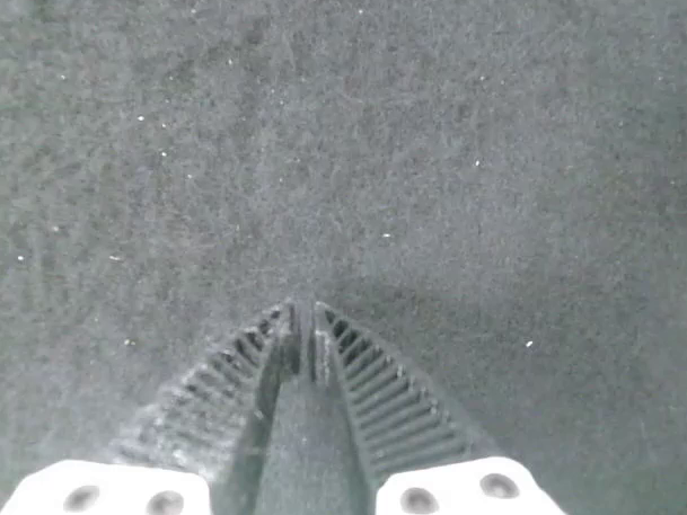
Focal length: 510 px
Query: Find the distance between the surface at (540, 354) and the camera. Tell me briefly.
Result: The surface at (540, 354) sits about 5.1 inches away.
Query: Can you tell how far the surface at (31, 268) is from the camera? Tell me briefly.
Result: Somewhere near 5.2 inches.
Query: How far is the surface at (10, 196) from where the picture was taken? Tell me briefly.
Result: Its depth is about 5.2 inches.
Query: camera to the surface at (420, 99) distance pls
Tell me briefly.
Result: It's roughly 5.3 inches from the lens.
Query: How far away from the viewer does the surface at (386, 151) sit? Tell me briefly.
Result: Estimated at 5.2 inches.
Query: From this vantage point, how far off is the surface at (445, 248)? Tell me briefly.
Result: Around 5.1 inches.
